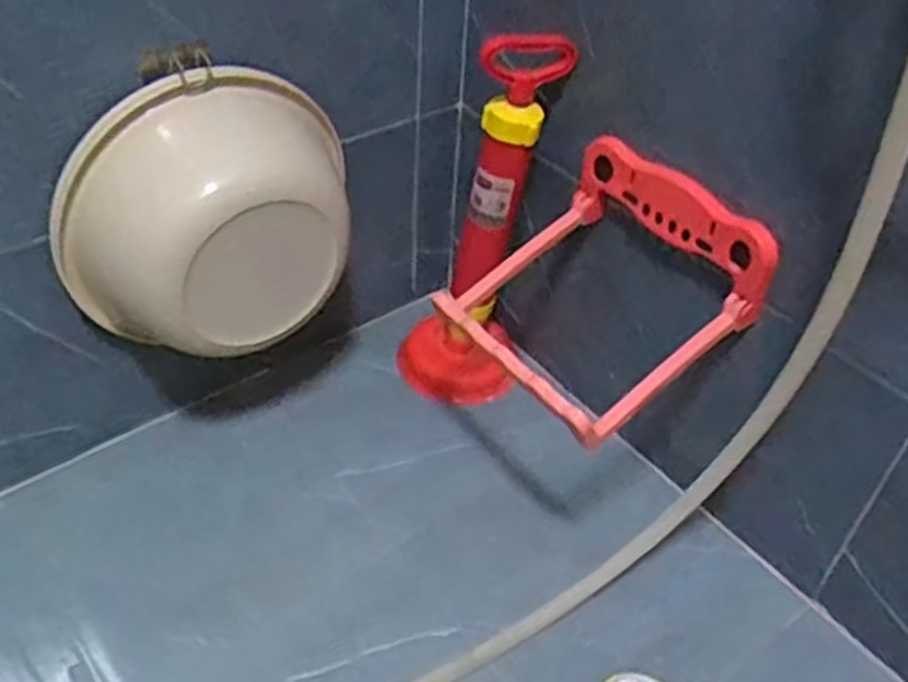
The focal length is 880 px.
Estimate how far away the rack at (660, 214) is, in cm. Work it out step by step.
Opposite edges: (513, 379), (709, 191)
True span ≈ 24.3 cm
Apparent span = sqrt((709 - 513)^2 + (379 - 191)^2) = 272 px
Depth = focal length * true span / apparent span = 880 * 24.3 / 272 = 78.6 cm
